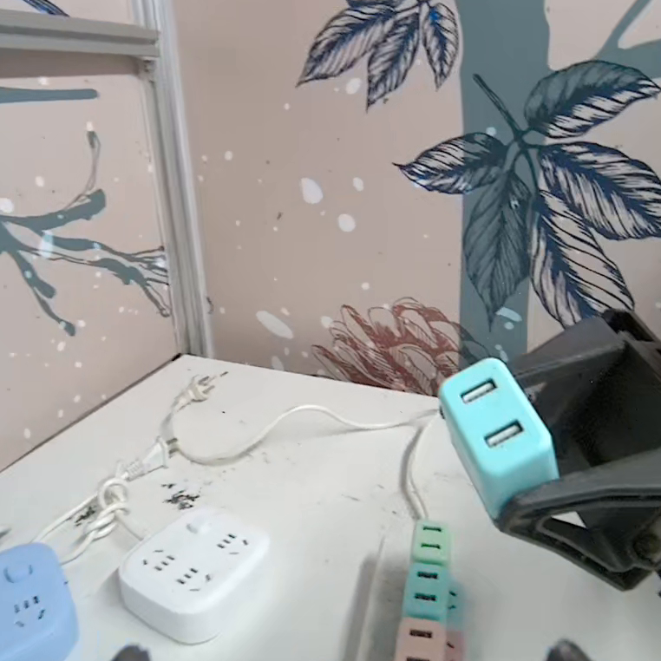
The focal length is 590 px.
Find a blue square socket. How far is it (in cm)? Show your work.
Location: (500, 435)
Opposite edges: (458, 455), (536, 414)
Apparent size = √((536 − 458)² + (455 − 414)²) = 88 px
Real size ≈ 2.8 cm
Distance = focal length × real size / apparent size = 590 × 2.8 / 88 = 18.8 cm
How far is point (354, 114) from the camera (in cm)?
70.7
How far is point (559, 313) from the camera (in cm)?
70.3
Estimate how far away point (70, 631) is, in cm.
41.5
